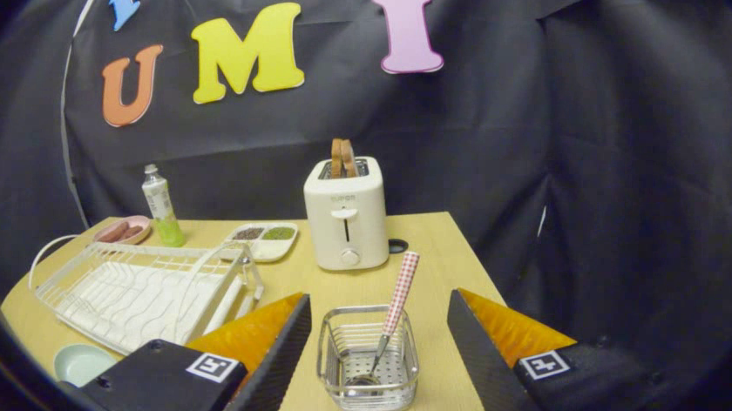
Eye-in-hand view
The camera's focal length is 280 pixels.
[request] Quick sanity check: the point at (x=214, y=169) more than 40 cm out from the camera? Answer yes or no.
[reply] yes
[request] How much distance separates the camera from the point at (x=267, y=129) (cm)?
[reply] 68.3
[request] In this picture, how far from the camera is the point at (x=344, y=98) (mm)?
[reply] 664
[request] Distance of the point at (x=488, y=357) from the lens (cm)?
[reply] 8.5
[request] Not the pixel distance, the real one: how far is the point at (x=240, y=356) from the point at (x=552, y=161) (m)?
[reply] 0.883
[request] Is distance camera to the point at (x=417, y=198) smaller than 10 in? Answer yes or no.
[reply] no
